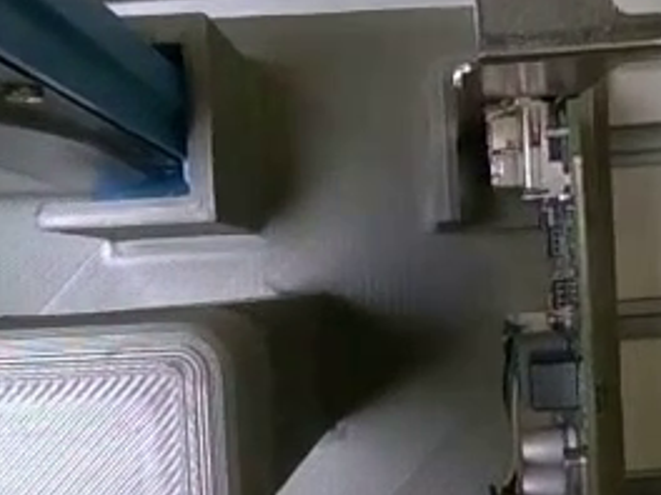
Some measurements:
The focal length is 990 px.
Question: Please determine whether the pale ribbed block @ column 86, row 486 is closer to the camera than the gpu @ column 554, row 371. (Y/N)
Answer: Y

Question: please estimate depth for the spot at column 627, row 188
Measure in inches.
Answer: That's 8.6 inches.

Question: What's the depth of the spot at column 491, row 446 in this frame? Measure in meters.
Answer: Approximately 0.213 meters.

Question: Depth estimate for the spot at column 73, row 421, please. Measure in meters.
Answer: I'd estimate 0.080 meters.

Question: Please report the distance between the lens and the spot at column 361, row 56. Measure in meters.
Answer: 0.222 meters from the camera.

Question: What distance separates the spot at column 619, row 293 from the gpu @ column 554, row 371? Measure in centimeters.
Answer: Looks like 8.2 centimeters.

